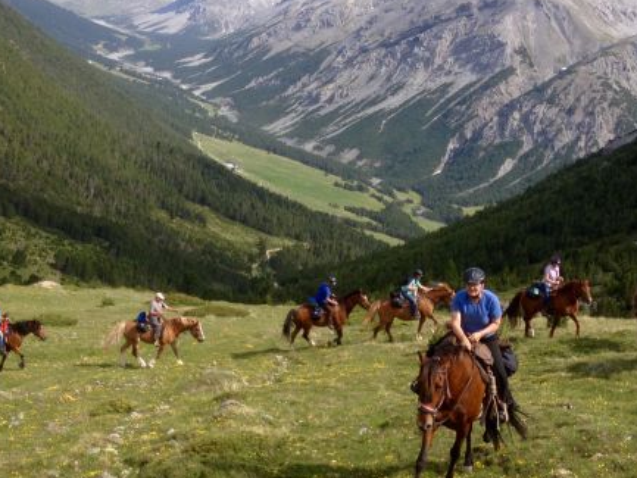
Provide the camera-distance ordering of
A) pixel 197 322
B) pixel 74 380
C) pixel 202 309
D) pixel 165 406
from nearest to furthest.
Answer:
pixel 165 406
pixel 74 380
pixel 197 322
pixel 202 309

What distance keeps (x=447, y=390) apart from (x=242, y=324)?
151 ft

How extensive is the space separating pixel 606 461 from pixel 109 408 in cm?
2037

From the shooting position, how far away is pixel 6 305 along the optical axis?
68.5 m

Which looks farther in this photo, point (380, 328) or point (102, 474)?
point (380, 328)

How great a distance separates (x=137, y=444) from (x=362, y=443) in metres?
8.11

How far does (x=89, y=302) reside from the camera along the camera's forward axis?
76012 mm

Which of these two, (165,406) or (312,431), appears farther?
(165,406)

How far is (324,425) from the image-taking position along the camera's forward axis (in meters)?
26.1

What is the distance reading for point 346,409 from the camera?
28242mm

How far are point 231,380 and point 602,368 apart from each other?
17.4 m

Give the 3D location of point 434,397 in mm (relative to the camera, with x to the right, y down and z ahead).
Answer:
(2785, 3795, 17095)

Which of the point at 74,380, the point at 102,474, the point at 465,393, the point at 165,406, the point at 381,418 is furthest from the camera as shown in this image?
the point at 74,380

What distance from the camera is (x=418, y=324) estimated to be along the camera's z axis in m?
50.1

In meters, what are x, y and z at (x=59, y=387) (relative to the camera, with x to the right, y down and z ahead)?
(-13.15, 7.51, 35.91)

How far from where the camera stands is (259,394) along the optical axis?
3163cm

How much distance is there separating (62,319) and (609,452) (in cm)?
4875

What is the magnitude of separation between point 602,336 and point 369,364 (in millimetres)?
13268

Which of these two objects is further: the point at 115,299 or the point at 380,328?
the point at 115,299

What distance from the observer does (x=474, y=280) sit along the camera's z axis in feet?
61.3

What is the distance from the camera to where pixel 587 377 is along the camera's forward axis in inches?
1182

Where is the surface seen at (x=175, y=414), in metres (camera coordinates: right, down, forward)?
(-5.95, 7.26, 29.59)

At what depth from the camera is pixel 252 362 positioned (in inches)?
1662
